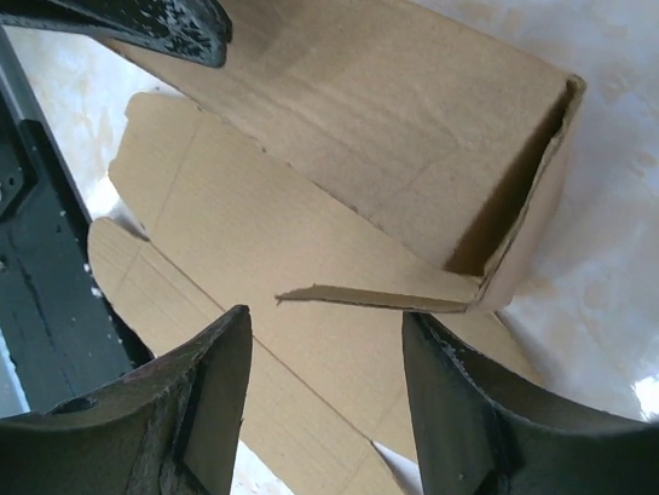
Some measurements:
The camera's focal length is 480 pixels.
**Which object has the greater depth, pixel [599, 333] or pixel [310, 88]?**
pixel [599, 333]

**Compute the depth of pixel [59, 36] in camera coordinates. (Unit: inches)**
about 12.8 inches

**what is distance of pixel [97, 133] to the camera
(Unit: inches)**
about 12.2 inches

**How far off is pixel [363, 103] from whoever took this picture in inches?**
about 4.6 inches

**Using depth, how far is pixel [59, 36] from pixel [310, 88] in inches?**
about 11.3 inches

